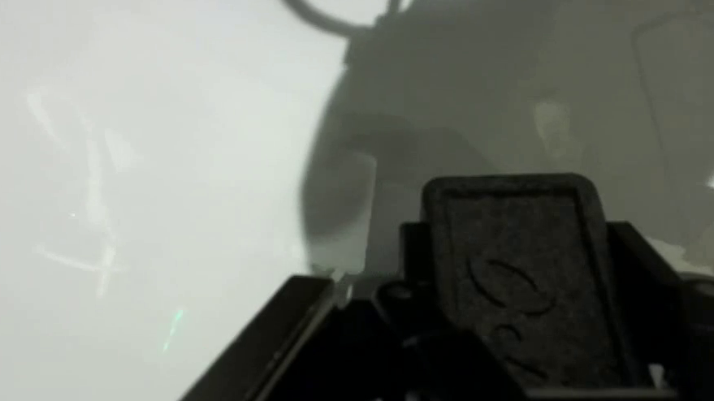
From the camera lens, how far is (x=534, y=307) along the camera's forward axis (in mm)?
144

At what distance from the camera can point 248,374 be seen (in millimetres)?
99

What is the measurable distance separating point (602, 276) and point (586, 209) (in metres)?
0.021

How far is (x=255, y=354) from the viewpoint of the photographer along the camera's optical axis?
104 mm

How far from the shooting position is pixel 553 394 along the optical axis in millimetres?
94

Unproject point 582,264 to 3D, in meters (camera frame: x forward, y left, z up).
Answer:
(0.149, -0.058, -0.017)

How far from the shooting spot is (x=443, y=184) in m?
0.166

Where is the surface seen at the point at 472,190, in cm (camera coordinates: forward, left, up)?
(16.4, -3.2, 0.3)

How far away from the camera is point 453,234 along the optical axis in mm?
157

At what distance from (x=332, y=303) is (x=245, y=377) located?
2.6cm

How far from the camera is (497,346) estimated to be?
0.140 m

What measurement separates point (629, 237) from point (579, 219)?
0.046ft

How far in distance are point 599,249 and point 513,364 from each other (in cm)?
3.8

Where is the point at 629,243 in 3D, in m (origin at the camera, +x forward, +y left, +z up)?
(0.145, -0.069, -0.011)

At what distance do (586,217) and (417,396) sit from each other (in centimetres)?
8.0

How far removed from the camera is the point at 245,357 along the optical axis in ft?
0.340

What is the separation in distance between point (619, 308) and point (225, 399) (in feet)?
0.312

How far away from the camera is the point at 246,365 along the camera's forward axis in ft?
0.332
